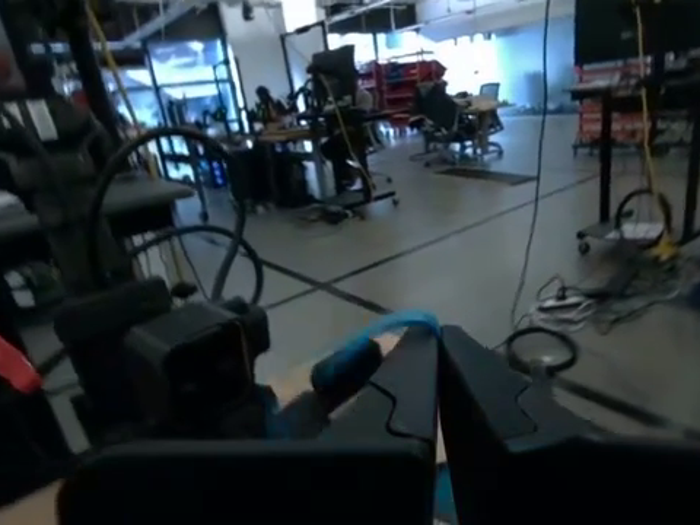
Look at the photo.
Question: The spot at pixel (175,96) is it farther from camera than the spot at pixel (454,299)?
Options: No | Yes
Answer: Yes

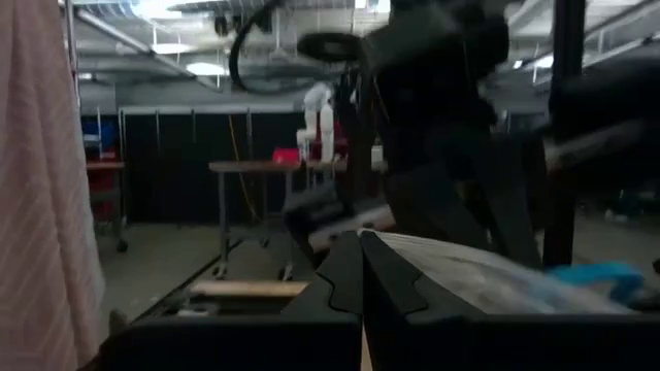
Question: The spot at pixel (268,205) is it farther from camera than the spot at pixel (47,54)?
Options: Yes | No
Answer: Yes

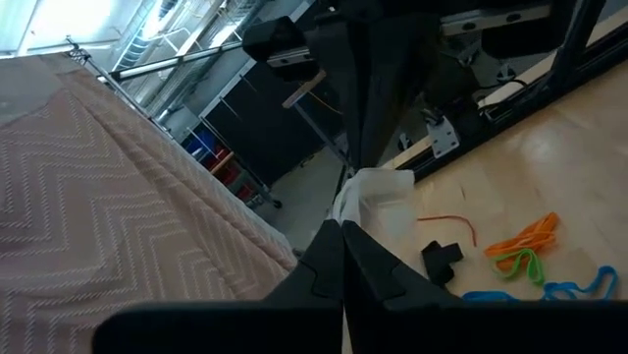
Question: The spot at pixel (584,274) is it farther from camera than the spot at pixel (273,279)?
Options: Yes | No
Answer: No

